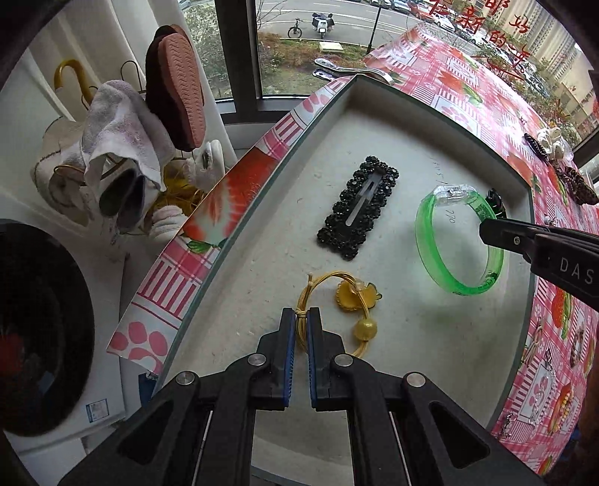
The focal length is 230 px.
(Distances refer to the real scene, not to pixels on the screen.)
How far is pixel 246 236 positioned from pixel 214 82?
2.180 metres

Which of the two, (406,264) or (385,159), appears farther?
(385,159)

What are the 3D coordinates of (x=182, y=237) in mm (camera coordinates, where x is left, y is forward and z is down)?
(71, 125, -11)

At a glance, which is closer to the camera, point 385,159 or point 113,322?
point 385,159

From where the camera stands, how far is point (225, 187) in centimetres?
14.1

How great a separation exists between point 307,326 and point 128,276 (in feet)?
2.805

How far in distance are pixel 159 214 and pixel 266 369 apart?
57.3 centimetres

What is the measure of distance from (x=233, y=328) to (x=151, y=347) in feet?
0.192

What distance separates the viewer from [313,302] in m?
0.137

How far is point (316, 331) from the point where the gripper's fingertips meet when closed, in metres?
0.033

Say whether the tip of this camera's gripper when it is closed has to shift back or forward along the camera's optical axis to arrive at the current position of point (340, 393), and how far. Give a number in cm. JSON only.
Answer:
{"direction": "back", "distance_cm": 6.3}

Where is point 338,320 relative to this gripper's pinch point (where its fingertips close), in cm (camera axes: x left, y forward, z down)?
(-2.2, 0.4, 0.5)

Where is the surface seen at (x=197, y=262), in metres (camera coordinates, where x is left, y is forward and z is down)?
(0.066, 0.136, 0.004)

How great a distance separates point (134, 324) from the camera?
0.109 metres

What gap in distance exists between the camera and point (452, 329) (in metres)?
0.135

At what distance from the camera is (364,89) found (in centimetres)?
16.8

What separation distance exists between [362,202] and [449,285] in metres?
0.078

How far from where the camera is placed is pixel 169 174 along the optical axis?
62.8cm

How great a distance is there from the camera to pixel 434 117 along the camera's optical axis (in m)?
0.159

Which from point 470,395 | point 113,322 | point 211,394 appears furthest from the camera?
point 113,322

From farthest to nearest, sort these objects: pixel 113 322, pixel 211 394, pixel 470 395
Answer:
pixel 113 322 > pixel 470 395 > pixel 211 394

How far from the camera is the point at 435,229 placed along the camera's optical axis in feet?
0.505

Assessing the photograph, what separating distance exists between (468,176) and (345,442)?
9.74 inches

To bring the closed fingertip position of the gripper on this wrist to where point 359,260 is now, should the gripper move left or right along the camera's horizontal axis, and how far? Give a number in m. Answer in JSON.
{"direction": "right", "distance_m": 0.037}

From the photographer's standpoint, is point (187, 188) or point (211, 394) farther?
point (187, 188)

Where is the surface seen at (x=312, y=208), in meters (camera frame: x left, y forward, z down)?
(-0.007, 0.156, -0.032)

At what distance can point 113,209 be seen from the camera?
46.2 centimetres
